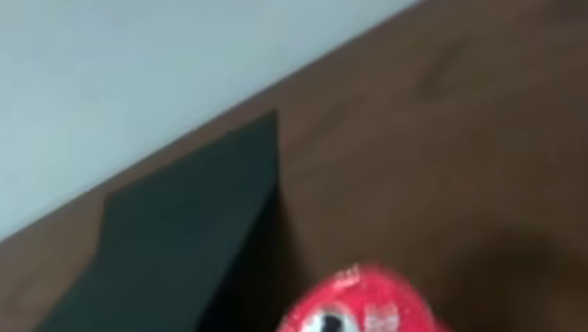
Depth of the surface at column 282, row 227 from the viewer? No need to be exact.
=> 43 cm.
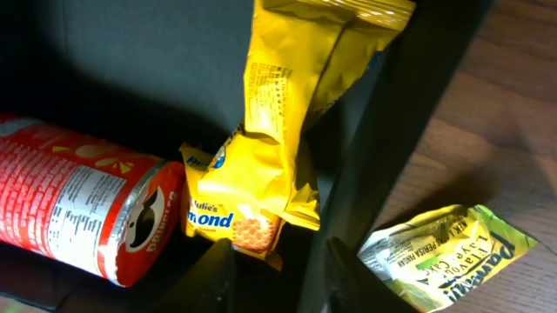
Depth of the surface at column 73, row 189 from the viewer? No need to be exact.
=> 13 cm.
